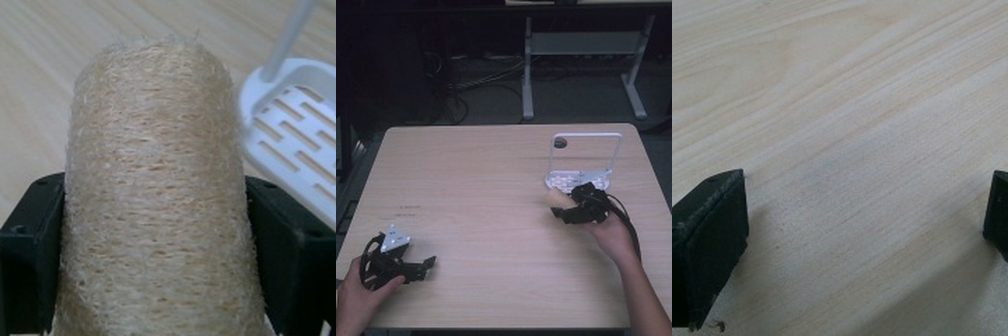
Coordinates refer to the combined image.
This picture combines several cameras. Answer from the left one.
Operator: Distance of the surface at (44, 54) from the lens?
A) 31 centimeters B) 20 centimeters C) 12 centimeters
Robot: B
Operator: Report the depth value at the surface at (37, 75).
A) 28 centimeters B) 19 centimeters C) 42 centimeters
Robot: B
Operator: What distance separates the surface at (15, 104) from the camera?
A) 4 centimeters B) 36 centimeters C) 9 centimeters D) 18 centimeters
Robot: D
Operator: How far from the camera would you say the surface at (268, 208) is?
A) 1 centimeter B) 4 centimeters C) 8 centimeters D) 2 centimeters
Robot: C
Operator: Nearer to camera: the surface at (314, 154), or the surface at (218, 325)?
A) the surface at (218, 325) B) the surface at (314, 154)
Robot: A
